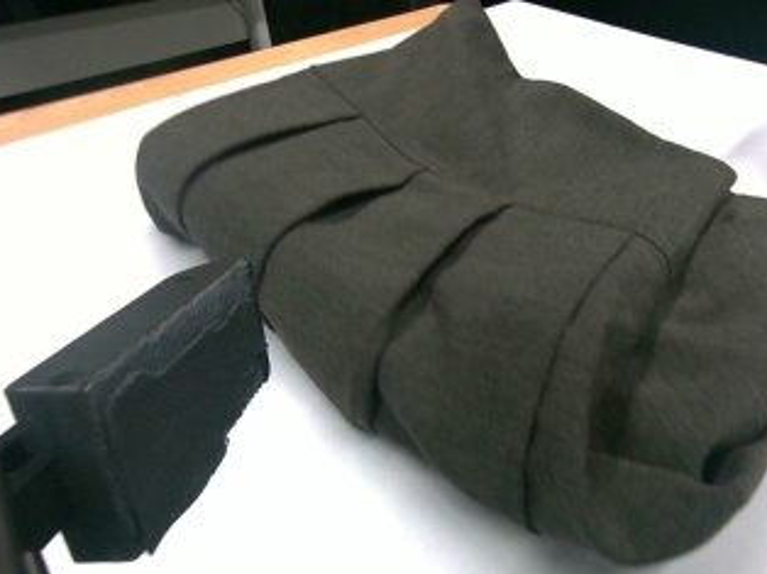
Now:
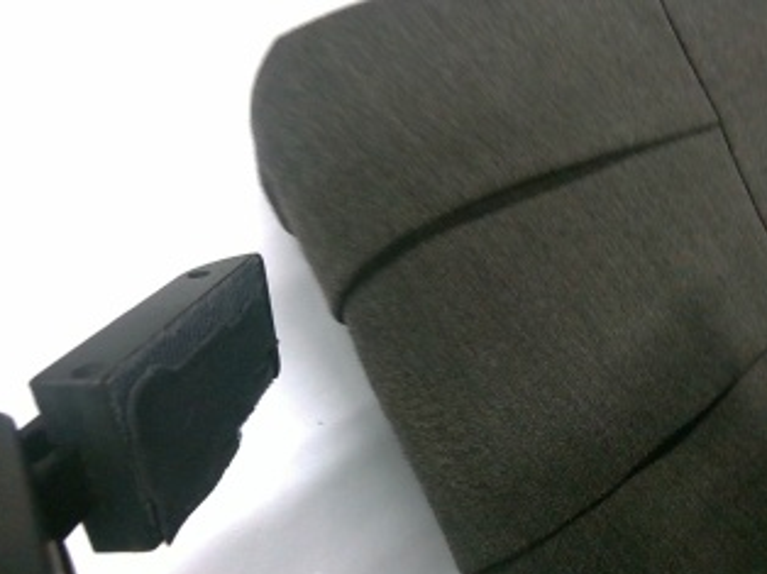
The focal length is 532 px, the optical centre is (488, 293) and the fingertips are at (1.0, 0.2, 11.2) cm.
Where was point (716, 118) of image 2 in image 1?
[359, 114]
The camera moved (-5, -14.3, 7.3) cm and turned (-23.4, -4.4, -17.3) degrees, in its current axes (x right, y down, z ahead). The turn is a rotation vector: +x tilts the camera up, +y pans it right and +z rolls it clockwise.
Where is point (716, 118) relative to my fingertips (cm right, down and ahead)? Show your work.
In image 1: (359, 114)
Lens distortion: small
Corrected for the turn = (359, 114) rotated by (23.4, 4.4, 17.3) degrees = (484, -214)
Disparity in y = -214 − 118 = -332 px
Pixels from centre = -214 − 293 = -507 px
Depth = (focal length × move down − pixels from centre × move ahead) / disparity = (532 × (-14.3) − (-507) × 7.3) / (-332) = (-7607.6 − (-3701.1)) / (-332) = -3906.5 / (-332) = 11.8 cm
Right of the camera = (x − centre x) × depth / focal length = (716 − 488) × 11.8 / 532 = 5.1 cm
Down from the camera = (y − centre y) × depth / focal length = (118 − 293) × 11.8 / 532 = -3.9 cm
From the fingertips = (right, down, depth) − fingertips = (5.1, -3.9, 11.8) − (1.0, 0.2, 11.2) = (4.1, -4.1, 0.6) cm
Is that point where the fingertips would close? no
